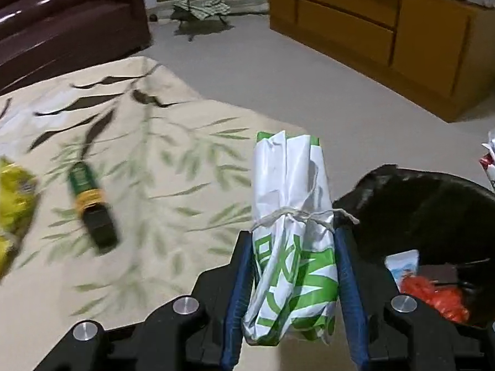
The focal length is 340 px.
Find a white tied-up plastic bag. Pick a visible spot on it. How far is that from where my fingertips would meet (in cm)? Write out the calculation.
Where the fingertips would meet: pixel (293, 246), depth ≈ 13.1 cm
White tied-up plastic bag: pixel (292, 267), depth ≈ 9.9 cm
Ahead = object depth - fingertip depth = 9.9 - 13.1 = -3.2 cm
Right of the fingertips ≈ 0.0 cm
Down from the fingertips ≈ -0.2 cm
Total distance = √(ahead² + right² + down²) = √((-3.2)² + 0.0² + (-0.2)²) = 3.2 cm
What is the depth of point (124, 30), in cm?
176.0
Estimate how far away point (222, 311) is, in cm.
7.9
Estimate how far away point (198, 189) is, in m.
0.223
